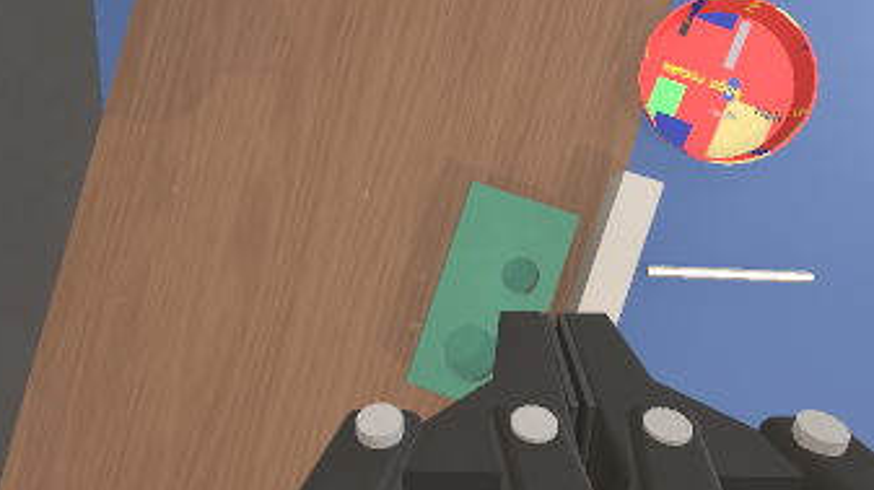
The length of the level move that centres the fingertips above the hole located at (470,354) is 2.7 cm.
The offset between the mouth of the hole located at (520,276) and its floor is 1.2 cm.
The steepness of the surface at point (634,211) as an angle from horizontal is 0 deg.
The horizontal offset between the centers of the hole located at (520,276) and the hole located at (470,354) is 3.6 cm.
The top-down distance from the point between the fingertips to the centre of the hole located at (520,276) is 0.9 cm.
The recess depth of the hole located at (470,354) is 1.0 cm.
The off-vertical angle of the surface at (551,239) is 90 deg.
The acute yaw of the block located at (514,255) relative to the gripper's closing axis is 72 deg.
